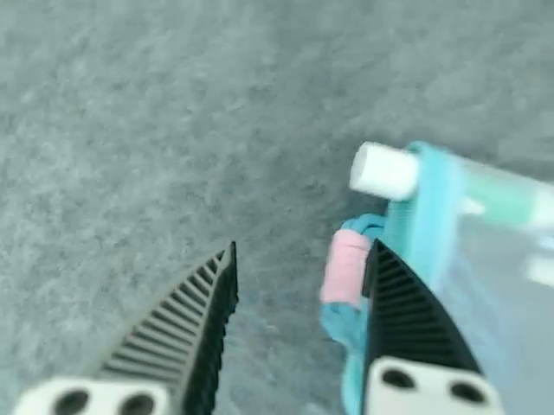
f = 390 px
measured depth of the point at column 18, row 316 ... 16 centimeters
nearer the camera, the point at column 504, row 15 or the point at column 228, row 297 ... the point at column 228, row 297
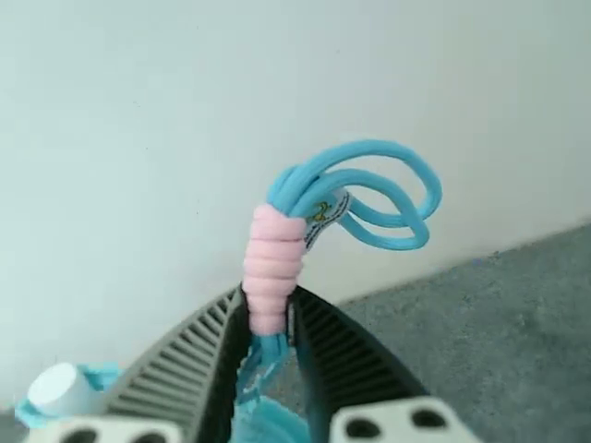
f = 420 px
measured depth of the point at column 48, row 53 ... 29 centimeters
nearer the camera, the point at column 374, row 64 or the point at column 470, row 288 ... the point at column 374, row 64
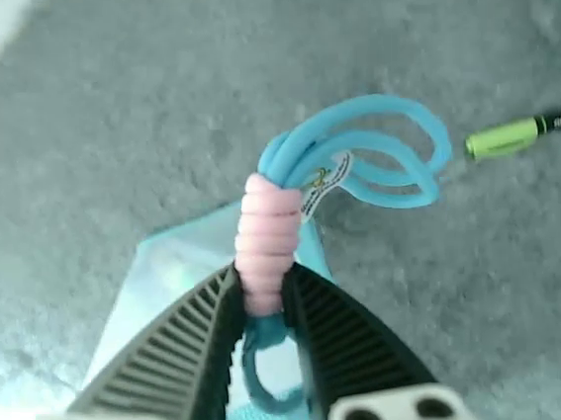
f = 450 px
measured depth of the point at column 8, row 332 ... 35 centimeters
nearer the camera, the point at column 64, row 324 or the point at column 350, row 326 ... the point at column 350, row 326
